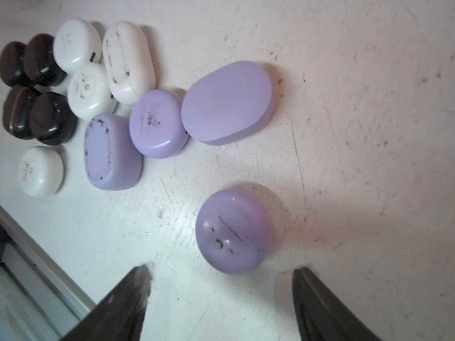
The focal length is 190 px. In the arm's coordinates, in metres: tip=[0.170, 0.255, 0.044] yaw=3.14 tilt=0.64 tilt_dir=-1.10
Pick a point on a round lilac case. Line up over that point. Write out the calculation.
Round lilac case: at (234, 229)
Going straight down, the gripper lands at: (235, 266)
Error right in the image ~ 0.000 m
Error up in the image ~ 0.020 m
Image right, in the arm's axes = (cos(yaw), sin(yaw)) = (cos(3.14), sin(3.14)) = (-1.000, 0.002)
Image up, in the arm's axes = (-sin(yaw), cos(yaw)) = (-0.002, -1.000)
Move = error right * image right + error up * image up = 0.000 * (-1.000, 0.002) + 0.020 * (-0.002, -1.000) = (0.000, -0.020) m
Target = tip + move = (0.170, 0.255) + (0.000, -0.020) = (0.170, 0.235) m
Distance to move = sqrt(0.000**2 + (-0.020)**2) = 0.02000 m
Lined up already (within 0.02 m)? 0.02000 >= 0.02, so no
